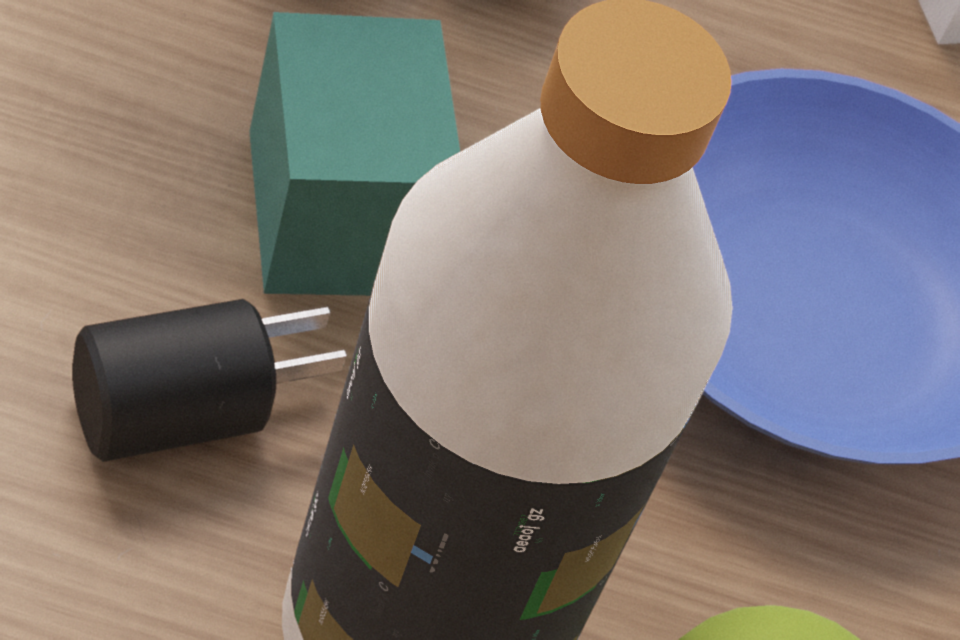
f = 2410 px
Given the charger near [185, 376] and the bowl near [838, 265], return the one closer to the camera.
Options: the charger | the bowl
the charger
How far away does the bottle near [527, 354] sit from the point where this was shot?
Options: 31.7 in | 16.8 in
16.8 in
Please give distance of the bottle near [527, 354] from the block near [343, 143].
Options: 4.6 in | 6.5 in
6.5 in
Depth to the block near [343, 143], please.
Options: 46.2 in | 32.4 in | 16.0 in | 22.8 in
22.8 in
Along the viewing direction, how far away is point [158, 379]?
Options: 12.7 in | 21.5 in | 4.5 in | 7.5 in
21.5 in
